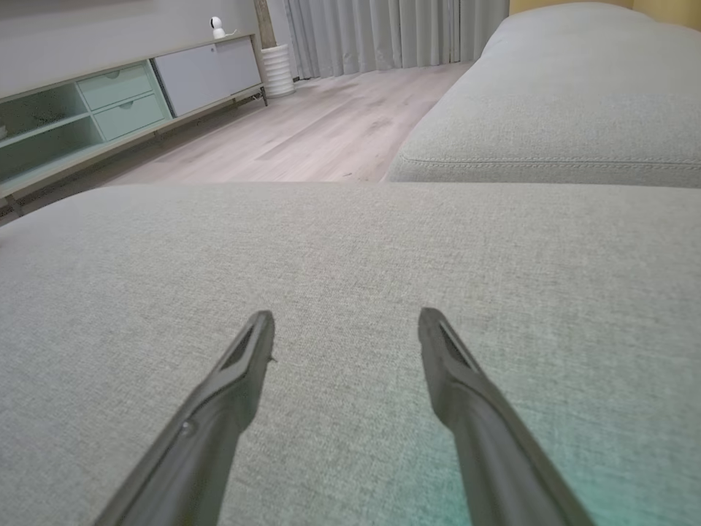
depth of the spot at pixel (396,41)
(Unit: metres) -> about 3.287 m
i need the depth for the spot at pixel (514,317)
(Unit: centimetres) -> about 14.4 cm
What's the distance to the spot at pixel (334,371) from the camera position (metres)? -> about 0.135 m
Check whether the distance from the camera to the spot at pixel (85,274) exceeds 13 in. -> no
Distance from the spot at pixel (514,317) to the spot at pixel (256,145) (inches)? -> about 80.3 in
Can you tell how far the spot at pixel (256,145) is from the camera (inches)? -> about 78.2 in
